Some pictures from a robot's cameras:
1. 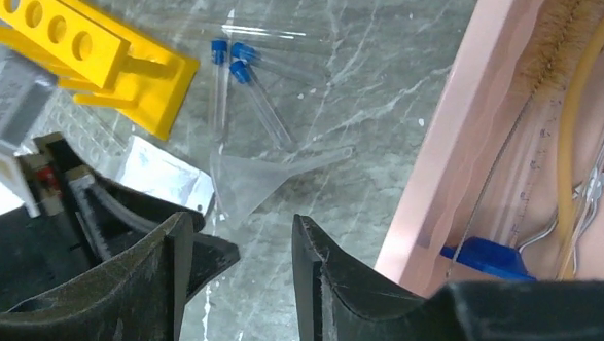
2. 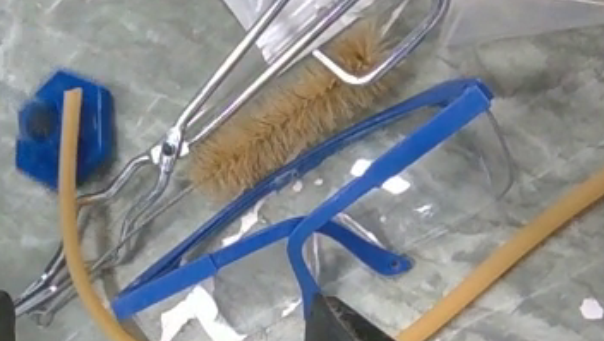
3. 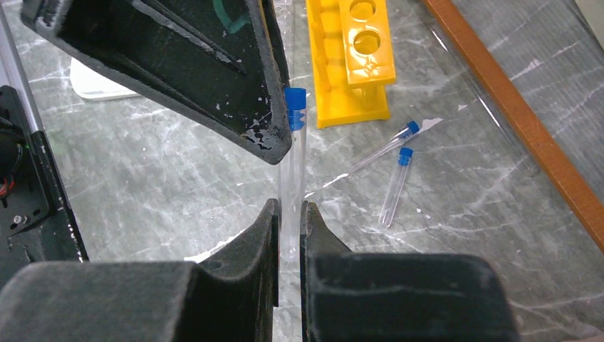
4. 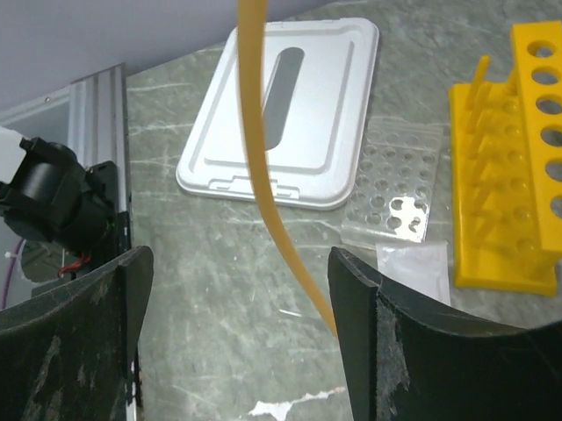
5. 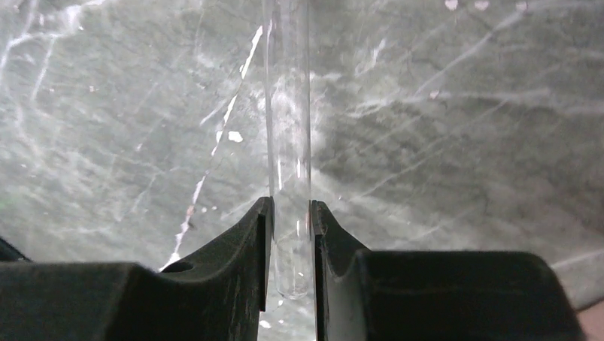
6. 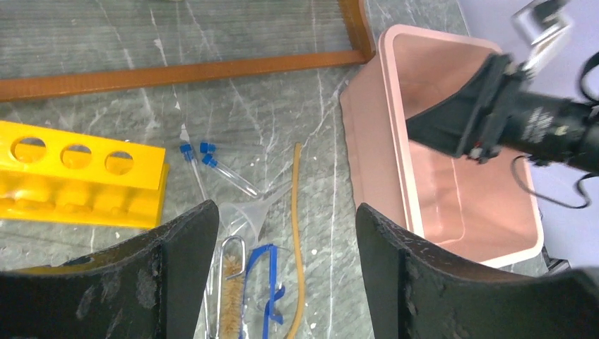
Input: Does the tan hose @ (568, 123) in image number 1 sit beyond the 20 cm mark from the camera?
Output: Yes.
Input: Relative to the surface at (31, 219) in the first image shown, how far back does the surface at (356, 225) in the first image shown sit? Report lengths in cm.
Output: Depth difference is 12.9 cm.
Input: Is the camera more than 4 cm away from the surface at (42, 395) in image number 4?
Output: Yes.
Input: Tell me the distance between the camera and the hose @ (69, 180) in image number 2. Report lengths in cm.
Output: The hose @ (69, 180) in image number 2 sits about 31.4 cm away.
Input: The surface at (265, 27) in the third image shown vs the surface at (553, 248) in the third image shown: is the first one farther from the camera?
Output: No.
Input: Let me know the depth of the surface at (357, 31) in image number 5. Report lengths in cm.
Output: Around 14.0 cm.
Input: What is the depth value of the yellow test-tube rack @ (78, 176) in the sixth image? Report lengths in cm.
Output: The camera is 24.8 cm from the yellow test-tube rack @ (78, 176) in the sixth image.
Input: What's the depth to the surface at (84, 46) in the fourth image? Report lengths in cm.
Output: Roughly 55.5 cm from the viewpoint.
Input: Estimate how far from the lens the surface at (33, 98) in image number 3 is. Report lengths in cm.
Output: It's 41.9 cm away.
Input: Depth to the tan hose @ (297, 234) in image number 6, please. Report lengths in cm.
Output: Somewhere near 40.7 cm.
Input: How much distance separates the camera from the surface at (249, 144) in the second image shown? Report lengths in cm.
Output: Looks like 29.1 cm.
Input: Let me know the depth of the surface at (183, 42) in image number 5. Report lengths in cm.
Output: Approximately 17.2 cm.
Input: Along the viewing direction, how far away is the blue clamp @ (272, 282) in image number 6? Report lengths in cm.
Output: The blue clamp @ (272, 282) in image number 6 sits about 34.6 cm away.
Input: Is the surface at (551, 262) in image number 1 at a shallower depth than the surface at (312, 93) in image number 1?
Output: Yes.
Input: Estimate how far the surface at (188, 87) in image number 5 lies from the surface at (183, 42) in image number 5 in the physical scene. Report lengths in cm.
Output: Roughly 2.4 cm in a straight line.
